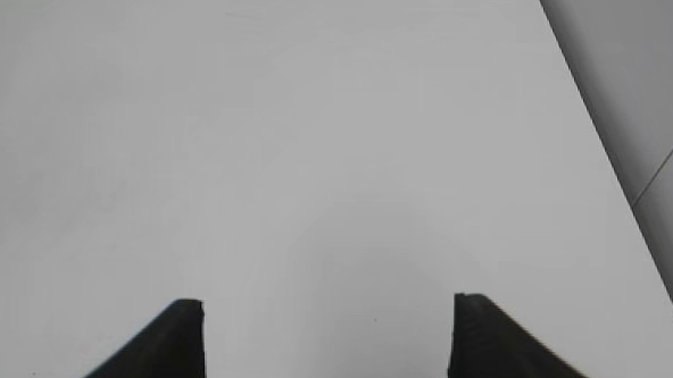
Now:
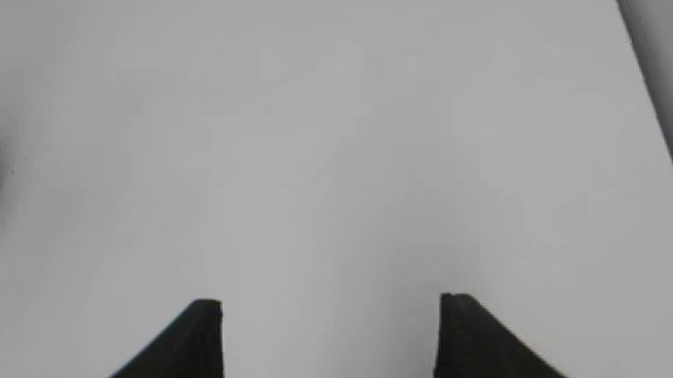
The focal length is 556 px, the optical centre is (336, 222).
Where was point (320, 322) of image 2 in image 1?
[265, 297]
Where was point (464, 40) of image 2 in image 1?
[393, 46]
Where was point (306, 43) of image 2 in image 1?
[243, 53]
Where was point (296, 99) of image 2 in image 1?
[234, 99]
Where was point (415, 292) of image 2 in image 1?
[360, 262]
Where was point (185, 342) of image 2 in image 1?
on the gripper
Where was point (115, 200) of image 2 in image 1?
[49, 196]
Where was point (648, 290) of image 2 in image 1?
[584, 246]
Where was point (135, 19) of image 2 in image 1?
[74, 39]
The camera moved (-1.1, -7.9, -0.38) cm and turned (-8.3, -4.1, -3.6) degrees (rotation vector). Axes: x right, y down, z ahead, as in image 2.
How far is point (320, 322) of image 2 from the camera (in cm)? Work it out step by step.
In image 1: (265, 297)
Lens distortion: small
With the camera's turn undone = (265, 297) rotated by (8.3, 4.1, 3.6) degrees = (304, 213)
Parallax in y = 213 - 322 = -109 px
Pixels from centre = 213 - 222 = -9 px
Depth = (focal length * move down - pixels from centre * move ahead) / parallax = (556 * (-7.9) - (-9) * (-0.38)) / (-109) = (-4392.4 - 3.42) / (-109) = -4395.82 / (-109) = 40.3 cm
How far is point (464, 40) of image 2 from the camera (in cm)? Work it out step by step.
In image 1: (393, 46)
Lens distortion: small
With the camera's turn undone = (393, 46) rotated by (8.3, 4.1, 3.6) degrees = (453, -44)
Parallax in y = -44 - 40 = -84 px
Pixels from centre = -44 - 222 = -266 px
Depth = (focal length * move down - pixels from centre * move ahead) / parallax = (556 * (-7.9) - (-266) * (-0.38)) / (-84) = (-4392.4 - 101.08) / (-84) = -4493.48 / (-84) = 53.5 cm
